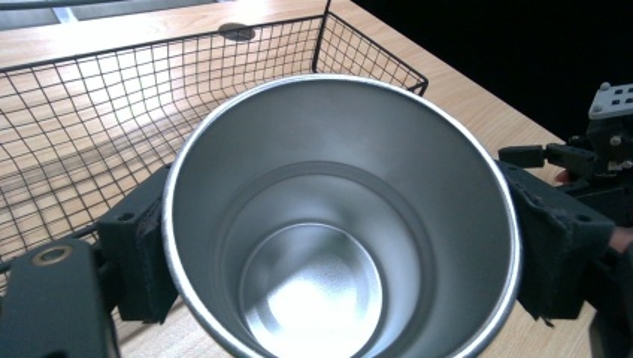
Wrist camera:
Prompt: From the camera, how far is the spot at (497, 100) (centimeters)? Just the number.
Response: 45.0

Prompt: how far the spot at (497, 100) from the spot at (600, 94)
Measure in centimeters. Just the number.
Response: 20.8

Prompt: How far is the spot at (532, 166) from where the picture was taken (centimeters)? Just the number.
Response: 33.6

Prompt: More than 60 cm between the camera and the spot at (600, 94)?
Response: No.

Prompt: How far into the scene is the spot at (187, 127), counting from the camera (centimeters)? Just the number.
Response: 30.8

